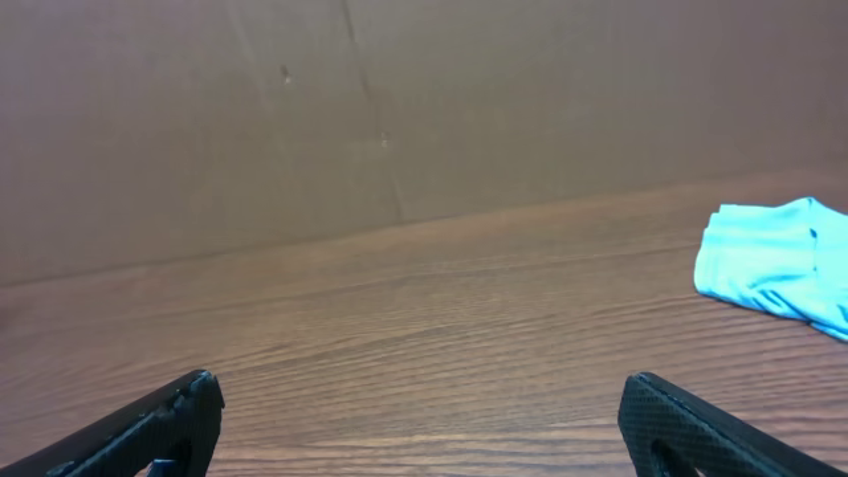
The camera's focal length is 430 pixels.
**In the left-right direction, how far is the cloth at x=773, y=256 from the fingers (cm)? Digits only. Count right as positive.**
31.8

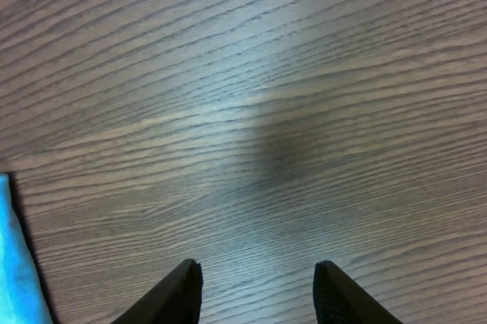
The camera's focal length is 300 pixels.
**In the left-right direction, how far is the cloth at x=4, y=304 from the fingers (cm)? Digits only. Use signs: + is right.**
-22.6

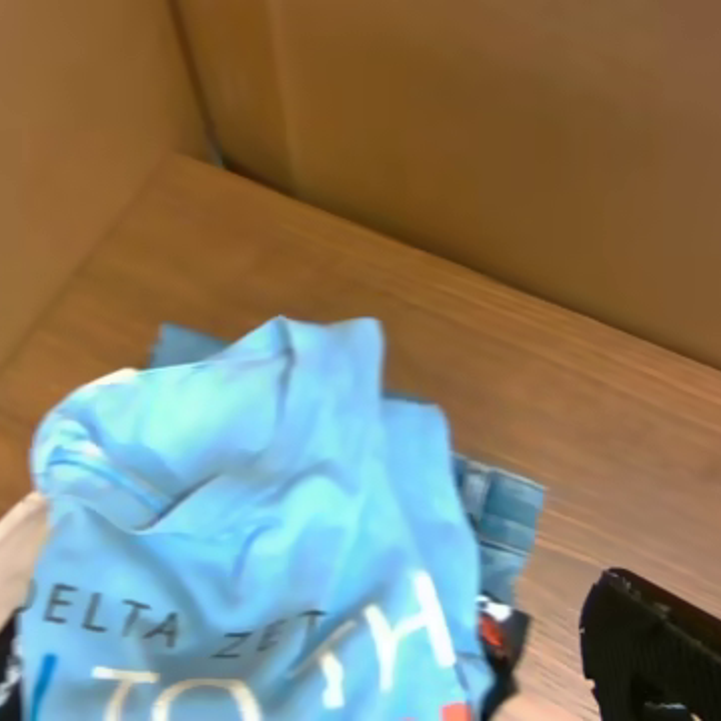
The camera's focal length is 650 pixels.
**In the left-right direction, how far is the cloth at x=259, y=569 from the fingers (cm)? Digits only. Positive means right.**
-0.8

